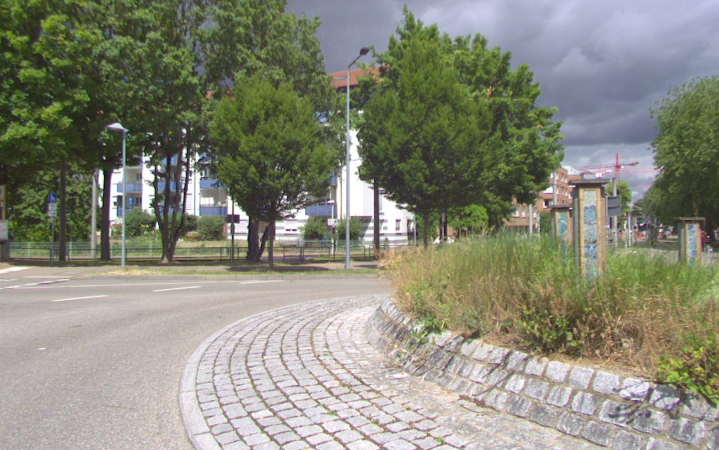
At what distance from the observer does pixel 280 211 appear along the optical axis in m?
19.9

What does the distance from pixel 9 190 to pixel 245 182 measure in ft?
47.1

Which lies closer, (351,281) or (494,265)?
(494,265)

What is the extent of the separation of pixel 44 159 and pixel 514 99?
87.2ft

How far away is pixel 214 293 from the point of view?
14116mm

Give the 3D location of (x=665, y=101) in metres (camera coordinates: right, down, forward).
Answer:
(38.30, -15.07, 70.47)

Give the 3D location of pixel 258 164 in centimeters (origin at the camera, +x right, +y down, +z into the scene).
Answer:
(-340, -199, 1829)

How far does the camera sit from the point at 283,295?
509 inches

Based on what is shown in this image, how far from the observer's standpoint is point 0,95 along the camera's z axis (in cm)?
1951

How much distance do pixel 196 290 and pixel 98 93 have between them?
9778mm

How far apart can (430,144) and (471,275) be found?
1544cm

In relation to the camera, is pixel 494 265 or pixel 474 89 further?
pixel 474 89

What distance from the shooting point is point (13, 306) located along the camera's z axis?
11.0 m

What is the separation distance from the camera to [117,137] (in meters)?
20.7

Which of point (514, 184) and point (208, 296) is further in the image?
point (514, 184)

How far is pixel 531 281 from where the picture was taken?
15.3ft

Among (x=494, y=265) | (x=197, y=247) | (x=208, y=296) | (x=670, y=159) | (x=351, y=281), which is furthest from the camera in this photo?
(x=670, y=159)

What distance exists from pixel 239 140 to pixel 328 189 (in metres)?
3.63

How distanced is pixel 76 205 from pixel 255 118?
2457 cm

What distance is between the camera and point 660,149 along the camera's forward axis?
220 feet

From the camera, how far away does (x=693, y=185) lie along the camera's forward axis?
64143 mm

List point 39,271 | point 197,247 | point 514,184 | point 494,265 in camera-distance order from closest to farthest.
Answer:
point 494,265 < point 39,271 < point 514,184 < point 197,247

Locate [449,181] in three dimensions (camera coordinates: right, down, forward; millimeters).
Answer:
(3484, -1645, 21485)
